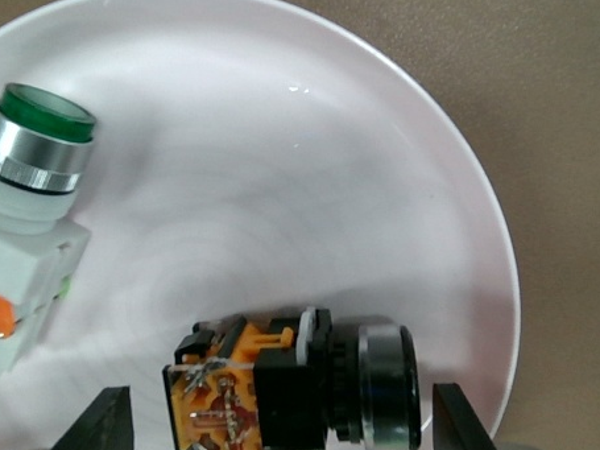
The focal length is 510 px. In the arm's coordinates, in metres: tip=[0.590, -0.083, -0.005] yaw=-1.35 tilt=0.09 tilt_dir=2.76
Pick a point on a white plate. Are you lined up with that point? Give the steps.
White plate: at (273, 165)
Spot straight below the gripper: (281, 393)
Offset right in the picture ~ 0.000 m
Offset up in the picture ~ 0.073 m
Picture right, in the arm's axes = (cos(yaw), sin(yaw)) = (cos(-1.35), sin(-1.35)) = (0.219, -0.976)
Picture up, in the arm's axes = (-sin(yaw), cos(yaw)) = (0.976, 0.219)
Move = offset right * picture right + offset up * picture up = 0.000 * (0.219, -0.976) + 0.073 * (0.976, 0.219) = (0.071, 0.016) m
Goal = tip + move = (0.590, -0.083) + (0.071, 0.016) = (0.661, -0.067) m
Length of the move = sqrt(0.071**2 + 0.016**2) = 0.073 m
Lined up (within 0.02 m)? 0.073 >= 0.02, so no
